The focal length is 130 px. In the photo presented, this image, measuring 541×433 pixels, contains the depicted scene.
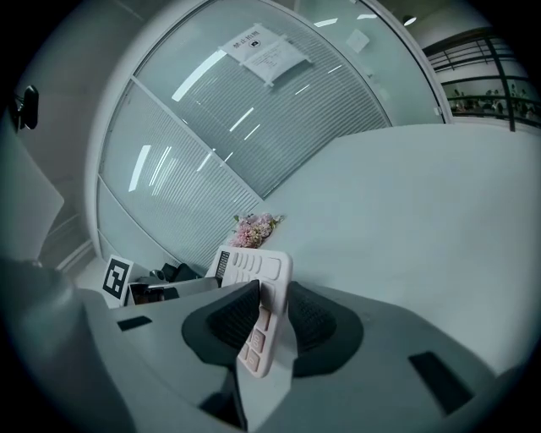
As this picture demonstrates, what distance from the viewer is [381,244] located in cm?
12.6

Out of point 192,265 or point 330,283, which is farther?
point 192,265

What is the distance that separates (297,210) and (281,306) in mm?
292

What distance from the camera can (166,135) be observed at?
660 millimetres

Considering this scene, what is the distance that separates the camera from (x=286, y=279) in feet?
0.34

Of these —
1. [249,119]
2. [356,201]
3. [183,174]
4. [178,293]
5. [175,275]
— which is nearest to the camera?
[178,293]

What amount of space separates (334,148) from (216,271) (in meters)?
0.67

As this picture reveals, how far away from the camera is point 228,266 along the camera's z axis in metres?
0.15

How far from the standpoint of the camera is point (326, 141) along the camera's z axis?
2.308 ft

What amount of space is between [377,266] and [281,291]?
11.0 centimetres

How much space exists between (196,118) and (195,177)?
39.5cm

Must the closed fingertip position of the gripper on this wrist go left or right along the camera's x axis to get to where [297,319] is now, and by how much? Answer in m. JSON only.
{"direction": "right", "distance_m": 0.027}

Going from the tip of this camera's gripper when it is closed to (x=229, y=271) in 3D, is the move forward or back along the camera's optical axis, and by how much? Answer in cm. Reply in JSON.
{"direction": "forward", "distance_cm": 4.2}

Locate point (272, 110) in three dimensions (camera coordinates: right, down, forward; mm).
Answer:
(0, -640, 633)

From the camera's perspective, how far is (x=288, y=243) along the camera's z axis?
0.916ft

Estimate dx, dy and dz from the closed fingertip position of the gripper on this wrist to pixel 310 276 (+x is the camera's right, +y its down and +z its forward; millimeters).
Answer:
(63, 34, 67)

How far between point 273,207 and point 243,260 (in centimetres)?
43.7

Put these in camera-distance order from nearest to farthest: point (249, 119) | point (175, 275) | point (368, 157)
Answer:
point (368, 157)
point (249, 119)
point (175, 275)

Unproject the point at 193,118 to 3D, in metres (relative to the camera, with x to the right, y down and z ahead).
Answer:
(-0.520, -0.645, 0.632)

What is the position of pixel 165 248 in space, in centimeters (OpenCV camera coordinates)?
(-111.9, 32.1, 108.3)

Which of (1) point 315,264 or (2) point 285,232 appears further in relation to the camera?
(2) point 285,232

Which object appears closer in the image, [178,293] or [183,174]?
[178,293]

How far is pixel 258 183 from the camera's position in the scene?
2.713 feet

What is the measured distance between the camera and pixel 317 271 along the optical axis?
0.17 meters

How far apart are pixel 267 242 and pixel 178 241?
111.5cm

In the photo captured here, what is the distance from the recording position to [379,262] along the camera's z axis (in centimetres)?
11.4

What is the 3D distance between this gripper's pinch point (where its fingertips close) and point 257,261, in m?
0.02
